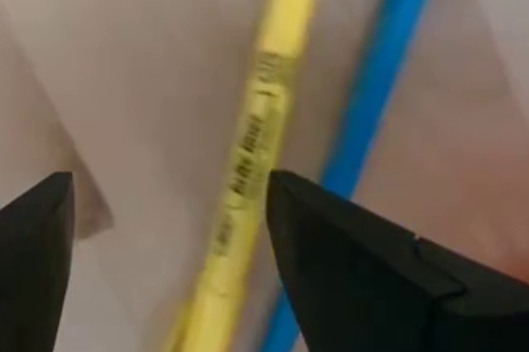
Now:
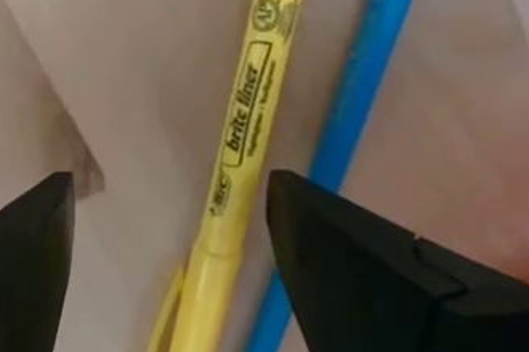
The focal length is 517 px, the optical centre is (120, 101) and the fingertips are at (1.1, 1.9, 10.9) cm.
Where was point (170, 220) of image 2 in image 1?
[175, 261]
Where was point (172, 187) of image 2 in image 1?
[178, 229]
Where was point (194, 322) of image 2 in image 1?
out of view
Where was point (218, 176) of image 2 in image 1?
[223, 218]
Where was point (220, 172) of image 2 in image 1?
[224, 213]
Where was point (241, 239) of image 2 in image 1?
[244, 278]
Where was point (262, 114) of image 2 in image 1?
[265, 160]
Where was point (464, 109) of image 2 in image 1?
[455, 154]
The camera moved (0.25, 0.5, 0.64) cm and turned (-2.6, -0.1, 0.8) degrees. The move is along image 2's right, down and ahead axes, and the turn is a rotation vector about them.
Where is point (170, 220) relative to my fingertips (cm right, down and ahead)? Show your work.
In image 1: (175, 261)
Lens distortion: small, but the shift is too small to rely on once the turn is undone
Depth ~ 12.7 cm
Right of the camera = (x - centre x) * depth / focal length = (170 - 120) * 12.7 / 517 = 1.2 cm
Down from the camera = (y - centre y) * depth / focal length = (220 - 101) * 12.7 / 517 = 2.9 cm
Offset = (right, down, depth) - fingertips = (1.2, 2.9, 12.7) - (1.1, 1.9, 10.9) = (0.1, 1.0, 1.8) cm
Between the fingers? maybe
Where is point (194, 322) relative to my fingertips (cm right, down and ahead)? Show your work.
In image 1: out of view, so can't triangulate
Depth ~ 12.3 cm
Right of the camera = (x - centre x) * depth / focal length = (194 - 120) * 12.3 / 517 = 1.8 cm
Down from the camera = (y - centre y) * depth / focal length = (322 - 101) * 12.3 / 517 = 5.3 cm
Offset = (right, down, depth) - fingertips = (1.8, 5.3, 12.3) - (1.1, 1.9, 10.9) = (0.7, 3.4, 1.4) cm
Between the fingers? no
